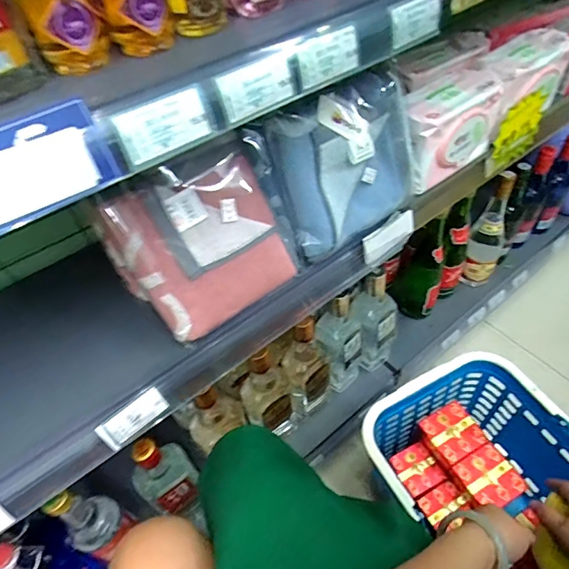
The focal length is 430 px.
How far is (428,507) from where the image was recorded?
67.2cm

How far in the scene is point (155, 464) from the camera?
561 mm

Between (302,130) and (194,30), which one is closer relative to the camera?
(194,30)

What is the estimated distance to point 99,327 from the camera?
1.843 feet

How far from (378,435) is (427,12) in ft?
2.017

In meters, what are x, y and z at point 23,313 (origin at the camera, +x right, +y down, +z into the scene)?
(-0.335, 0.037, 0.555)

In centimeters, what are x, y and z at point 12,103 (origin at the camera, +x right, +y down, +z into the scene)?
(-17.5, -11.6, 27.7)

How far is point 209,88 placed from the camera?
290 mm

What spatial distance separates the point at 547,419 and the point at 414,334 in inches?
10.88

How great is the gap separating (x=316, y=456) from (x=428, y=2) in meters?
0.676

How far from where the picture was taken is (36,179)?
9.89 inches

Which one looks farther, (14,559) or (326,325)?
(326,325)

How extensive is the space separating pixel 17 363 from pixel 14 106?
0.371m

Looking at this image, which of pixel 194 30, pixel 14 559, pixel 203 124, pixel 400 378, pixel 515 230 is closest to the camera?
pixel 203 124

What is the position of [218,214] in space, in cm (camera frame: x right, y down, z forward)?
(-7.0, -7.3, 45.3)

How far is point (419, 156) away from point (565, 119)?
0.373 metres

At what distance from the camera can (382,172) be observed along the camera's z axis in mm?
530

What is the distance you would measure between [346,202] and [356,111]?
0.100m

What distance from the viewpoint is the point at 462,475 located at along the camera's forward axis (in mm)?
673

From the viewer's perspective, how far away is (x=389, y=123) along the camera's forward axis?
1.678ft

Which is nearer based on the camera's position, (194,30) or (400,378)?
(194,30)

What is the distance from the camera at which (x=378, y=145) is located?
520 mm

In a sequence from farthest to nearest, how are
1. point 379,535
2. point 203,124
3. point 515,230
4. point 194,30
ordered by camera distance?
1. point 515,230
2. point 379,535
3. point 194,30
4. point 203,124
